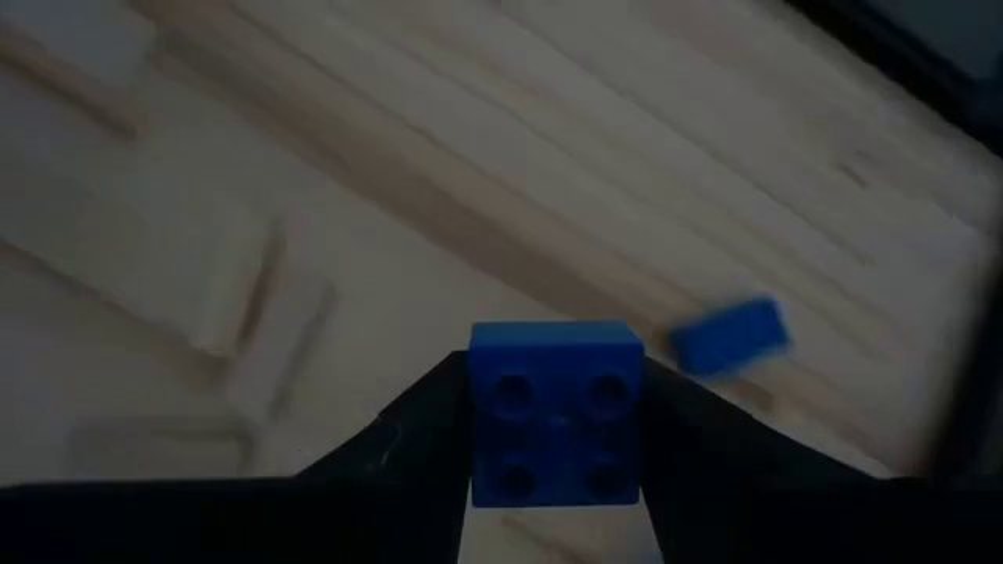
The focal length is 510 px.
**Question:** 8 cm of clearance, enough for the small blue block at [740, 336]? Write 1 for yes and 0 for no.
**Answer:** 1

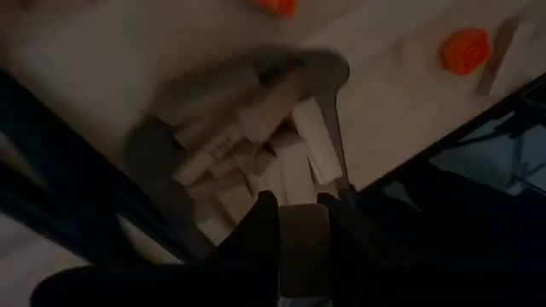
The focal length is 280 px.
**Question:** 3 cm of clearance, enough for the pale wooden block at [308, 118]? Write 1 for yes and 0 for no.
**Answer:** 1

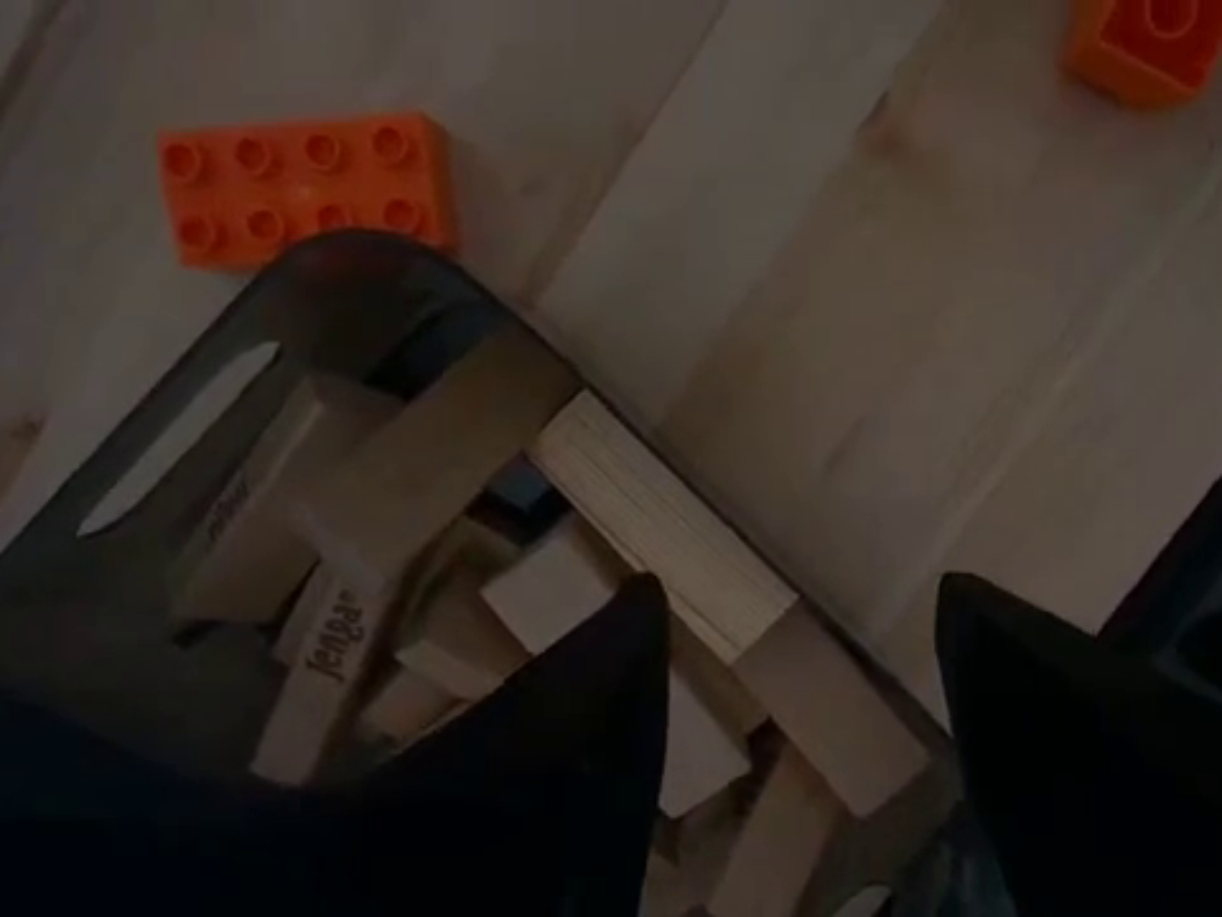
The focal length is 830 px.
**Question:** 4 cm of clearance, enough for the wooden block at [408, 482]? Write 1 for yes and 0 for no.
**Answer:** 1

